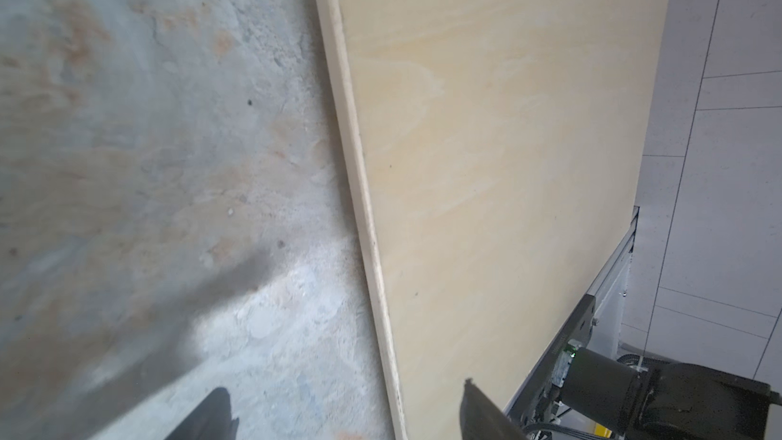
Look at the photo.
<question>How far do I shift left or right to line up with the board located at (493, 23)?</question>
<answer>0.070 m to the right to line up with the board.</answer>
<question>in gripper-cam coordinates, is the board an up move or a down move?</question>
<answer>Up.</answer>
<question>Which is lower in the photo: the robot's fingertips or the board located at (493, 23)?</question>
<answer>The robot's fingertips are lower in the photo.</answer>
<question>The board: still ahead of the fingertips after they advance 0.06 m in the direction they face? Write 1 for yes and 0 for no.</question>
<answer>1</answer>
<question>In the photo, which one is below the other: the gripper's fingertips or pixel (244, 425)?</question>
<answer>Pixel (244, 425) appears below the gripper's fingertips in the photo.</answer>
